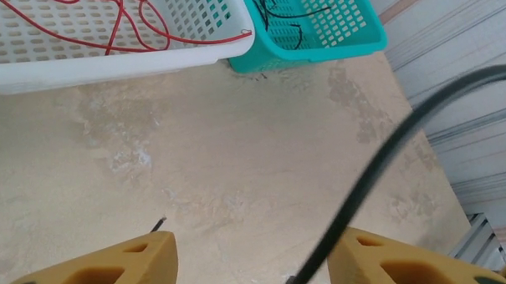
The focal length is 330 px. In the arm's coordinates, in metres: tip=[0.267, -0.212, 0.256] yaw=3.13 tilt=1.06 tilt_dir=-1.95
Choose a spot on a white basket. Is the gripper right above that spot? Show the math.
White basket: at (38, 70)
Going straight down, the gripper lands at: (93, 277)
Error right in the image ≈ -0.078 m
Error up in the image ≈ 0.113 m
Image right, in the arm's axes = (cos(yaw), sin(yaw)) = (cos(3.13), sin(3.13)) = (-1.000, 0.012)
Image up, in the arm's axes = (-sin(yaw), cos(yaw)) = (-0.012, -1.000)
Move = error right · image right + error up · image up = -0.078 · (-1.000, 0.012) + 0.113 · (-0.012, -1.000) = (0.077, -0.114) m
New position = tip + move = (0.267, -0.212) + (0.077, -0.114) = (0.344, -0.326) m
Length of the move = √(0.077² + (-0.114)²) = 0.138 m
Lined up (within 0.02 m)? 0.138 ≥ 0.02, so no
